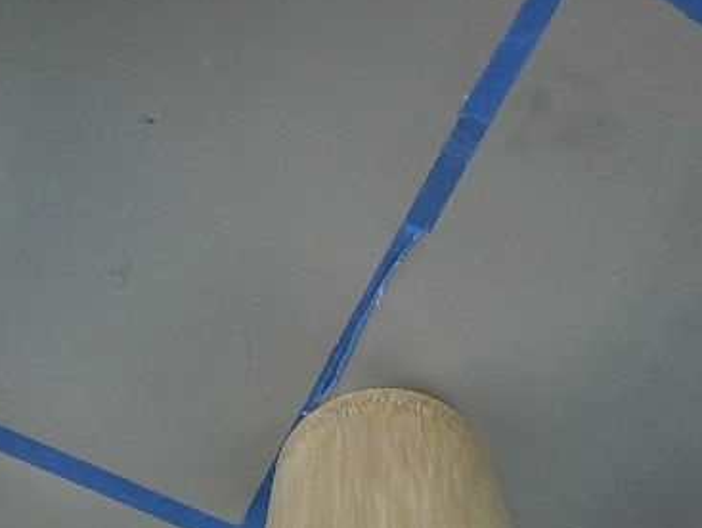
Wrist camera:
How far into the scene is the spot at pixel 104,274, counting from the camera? 302 millimeters
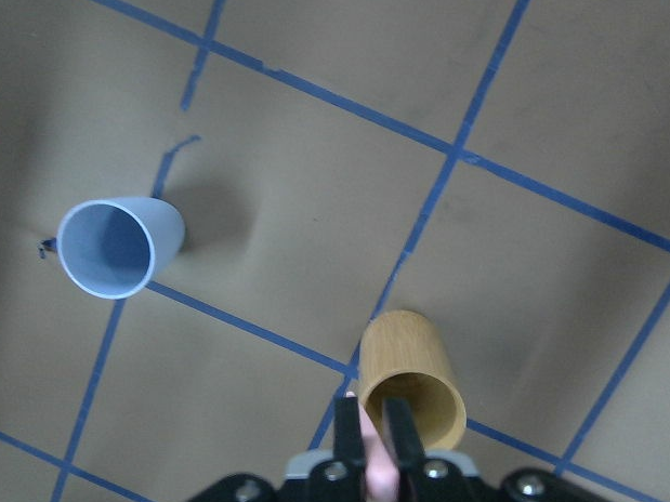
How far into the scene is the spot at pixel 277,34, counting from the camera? 447 millimeters
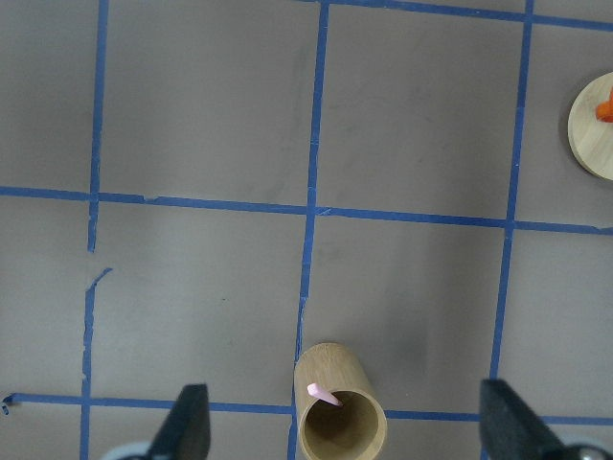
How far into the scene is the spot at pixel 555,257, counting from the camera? 532 millimeters
